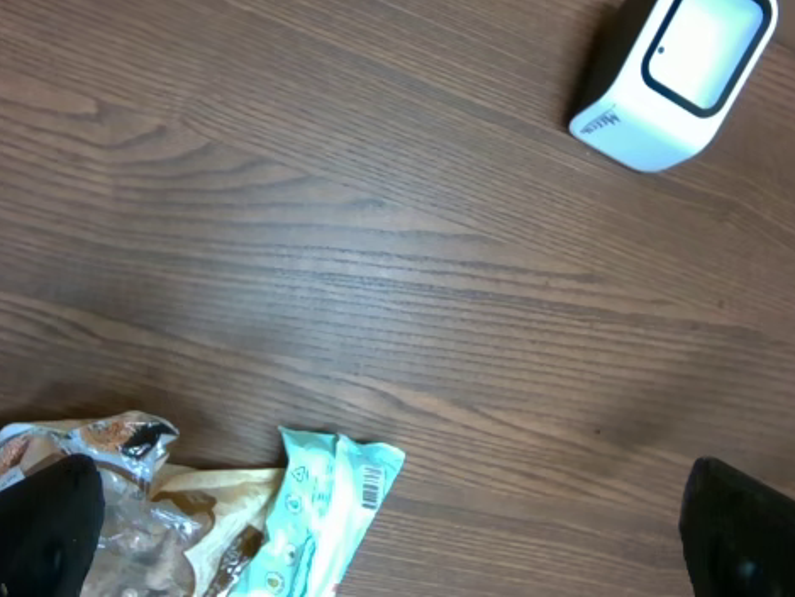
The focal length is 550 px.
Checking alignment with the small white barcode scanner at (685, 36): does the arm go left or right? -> Right
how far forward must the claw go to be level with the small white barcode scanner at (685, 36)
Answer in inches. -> 13.1 inches
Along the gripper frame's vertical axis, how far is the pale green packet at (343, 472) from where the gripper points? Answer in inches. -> Down: 6.4 inches
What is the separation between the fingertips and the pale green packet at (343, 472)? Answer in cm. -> 23.7 centimeters
